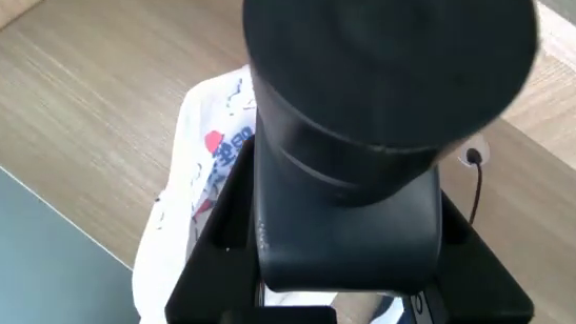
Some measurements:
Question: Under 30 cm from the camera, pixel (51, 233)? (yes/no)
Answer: No

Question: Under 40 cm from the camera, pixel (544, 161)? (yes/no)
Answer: No

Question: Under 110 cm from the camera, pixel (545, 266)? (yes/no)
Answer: Yes

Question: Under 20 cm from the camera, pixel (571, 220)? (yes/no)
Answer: No

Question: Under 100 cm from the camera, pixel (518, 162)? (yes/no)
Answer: Yes

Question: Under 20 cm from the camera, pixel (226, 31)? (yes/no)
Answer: No

